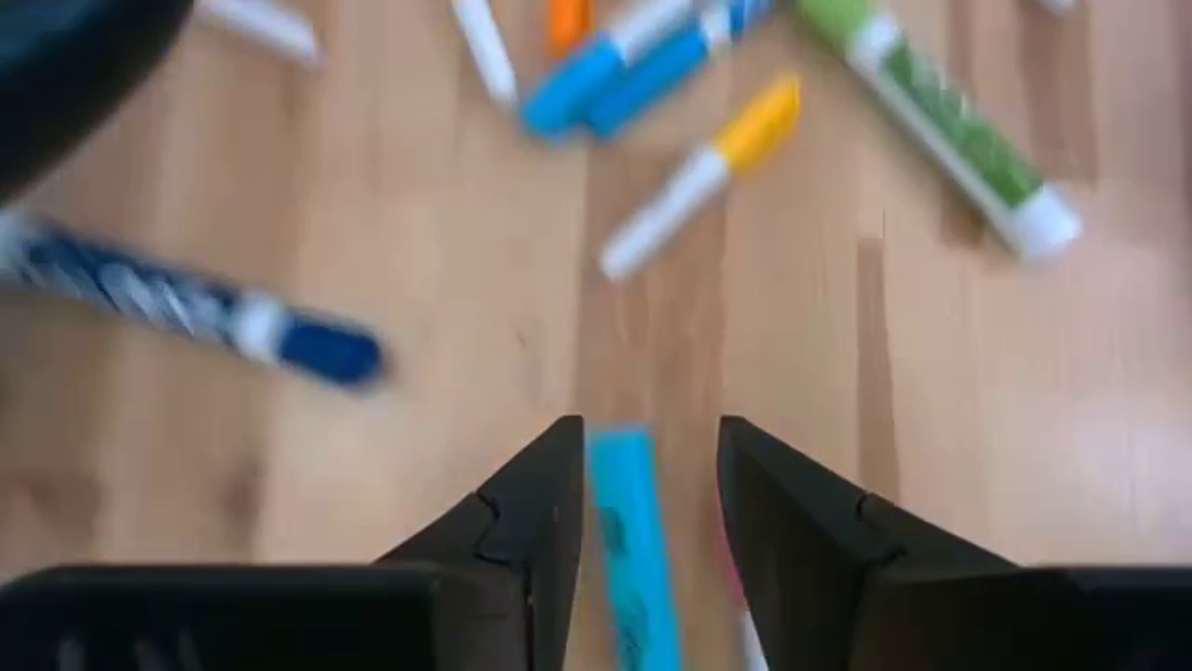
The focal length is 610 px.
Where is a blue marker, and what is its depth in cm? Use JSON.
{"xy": [56, 261], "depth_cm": 16.5}
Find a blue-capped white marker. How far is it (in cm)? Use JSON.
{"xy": [552, 109], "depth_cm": 18.9}
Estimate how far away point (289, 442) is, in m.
0.177
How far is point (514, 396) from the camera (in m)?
0.183
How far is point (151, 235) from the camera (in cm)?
18.3
